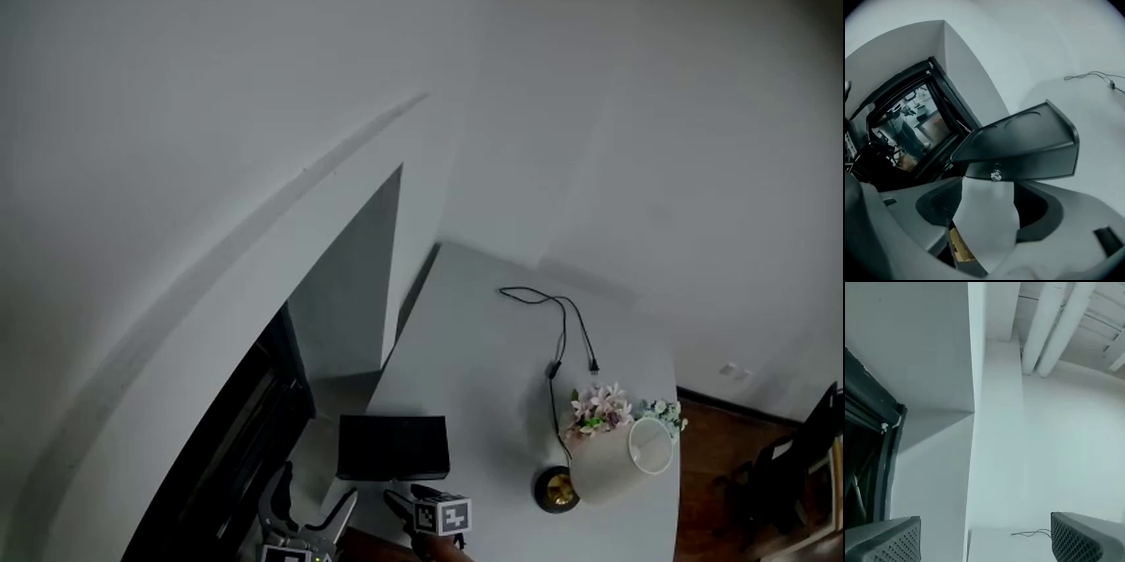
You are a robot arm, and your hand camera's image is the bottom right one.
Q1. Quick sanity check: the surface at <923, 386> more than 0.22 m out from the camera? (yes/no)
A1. Yes

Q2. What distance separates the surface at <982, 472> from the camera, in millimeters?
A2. 1003 mm

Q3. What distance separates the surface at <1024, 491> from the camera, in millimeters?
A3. 963 mm

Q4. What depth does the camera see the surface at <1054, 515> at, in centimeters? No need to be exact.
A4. 8 cm

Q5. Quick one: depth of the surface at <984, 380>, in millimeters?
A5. 1312 mm

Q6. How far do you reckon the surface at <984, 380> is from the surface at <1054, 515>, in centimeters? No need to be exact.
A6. 132 cm

